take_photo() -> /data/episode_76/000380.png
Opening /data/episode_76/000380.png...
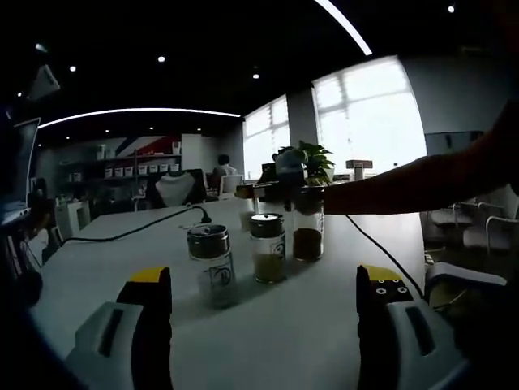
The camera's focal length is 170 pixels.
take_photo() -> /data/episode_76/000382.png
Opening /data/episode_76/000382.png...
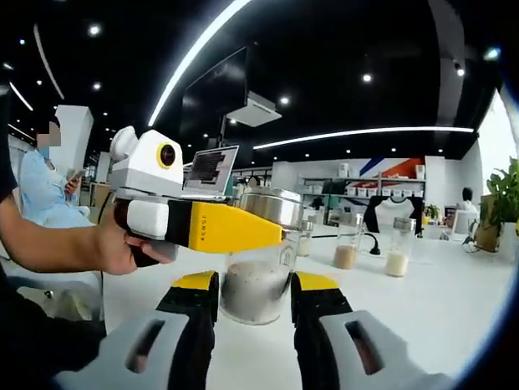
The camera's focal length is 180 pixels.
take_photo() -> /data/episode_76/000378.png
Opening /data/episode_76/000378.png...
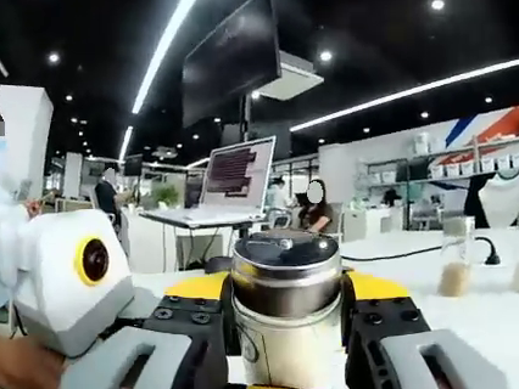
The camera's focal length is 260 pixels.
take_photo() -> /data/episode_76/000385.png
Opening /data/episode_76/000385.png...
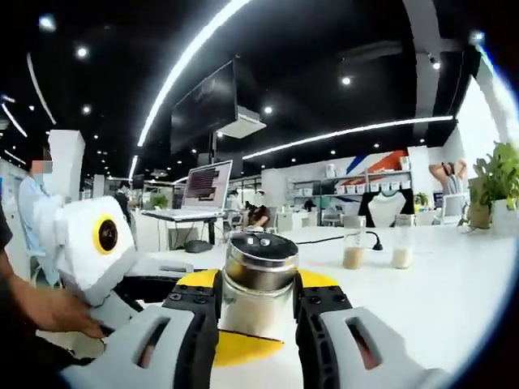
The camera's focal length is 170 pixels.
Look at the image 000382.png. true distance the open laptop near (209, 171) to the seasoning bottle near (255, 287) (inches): 31.4
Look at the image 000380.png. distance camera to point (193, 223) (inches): 21.2
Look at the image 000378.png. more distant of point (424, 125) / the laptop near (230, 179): point (424, 125)
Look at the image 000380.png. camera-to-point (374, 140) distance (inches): 76.4
